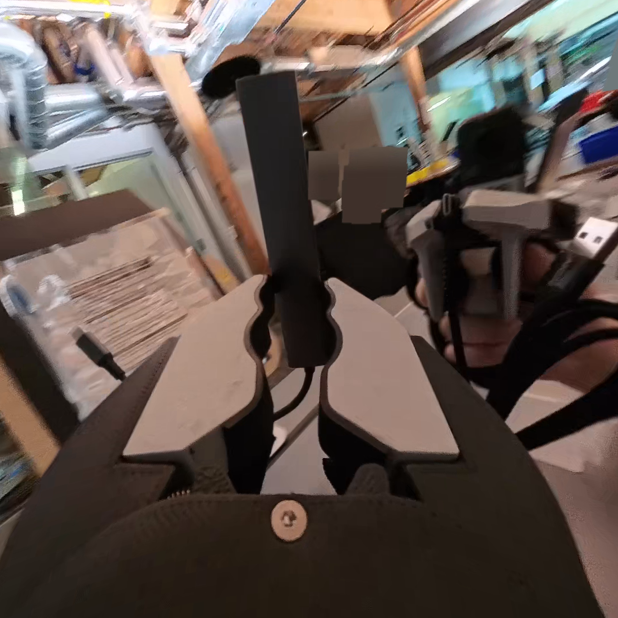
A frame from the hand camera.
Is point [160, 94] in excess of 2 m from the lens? yes
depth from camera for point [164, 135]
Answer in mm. 4138 mm
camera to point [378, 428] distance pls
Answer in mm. 69 mm
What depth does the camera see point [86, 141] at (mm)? 3339 mm
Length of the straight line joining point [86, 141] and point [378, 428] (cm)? 450.5 cm
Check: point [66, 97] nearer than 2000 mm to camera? no
